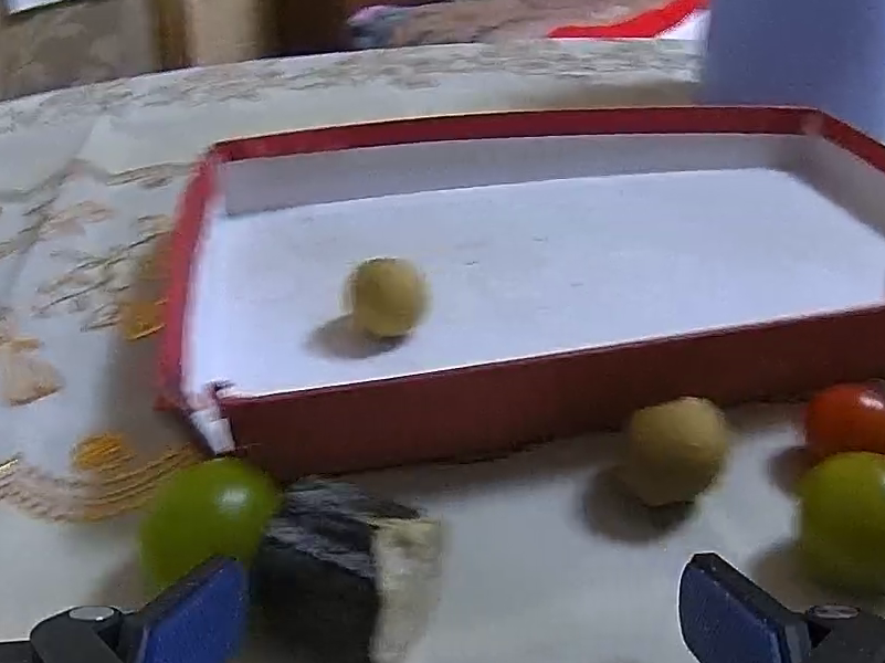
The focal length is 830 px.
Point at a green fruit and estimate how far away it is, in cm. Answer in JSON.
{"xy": [868, 518], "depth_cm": 16.8}
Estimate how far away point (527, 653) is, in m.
0.168
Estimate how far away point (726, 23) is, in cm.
50.0
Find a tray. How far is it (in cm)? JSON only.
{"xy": [611, 264], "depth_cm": 31.9}
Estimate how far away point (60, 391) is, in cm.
24.6
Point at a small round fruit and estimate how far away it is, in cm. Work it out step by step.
Pixel: (678, 443)
Edge pixels: (624, 451), (727, 451)
Apparent size = 727 − 624 = 103 px
Actual size ≈ 2.6 cm
Distance = focal length × actual size ÷ apparent size = 830 × 2.6 ÷ 103 = 21.0 cm
